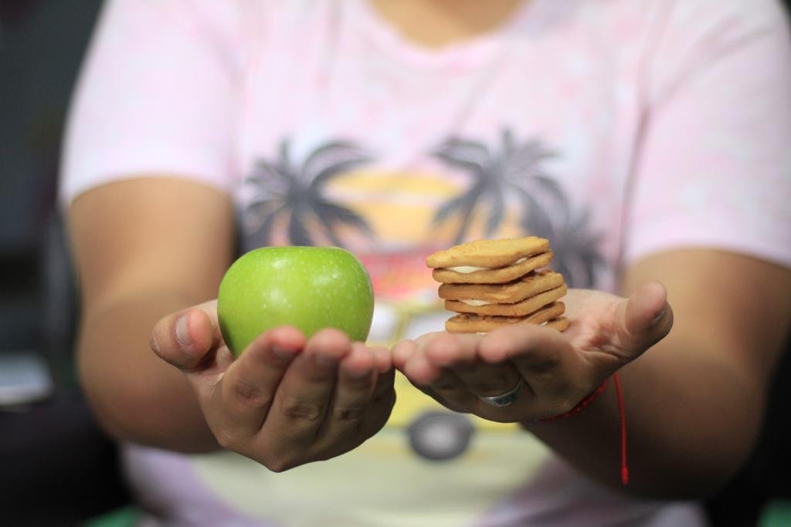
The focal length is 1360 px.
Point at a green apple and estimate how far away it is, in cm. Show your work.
Position in the image: (294, 294)
Edges: (217, 300), (371, 288)
Size in the image = √((371 − 217)² + (300 − 288)²) = 154 px
Actual size ≈ 7.5 cm
Distance = focal length × actual size / size in the image = 1360 × 7.5 / 154 = 66.2 cm
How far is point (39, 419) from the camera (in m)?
0.862
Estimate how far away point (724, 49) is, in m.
0.871
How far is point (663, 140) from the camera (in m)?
0.865
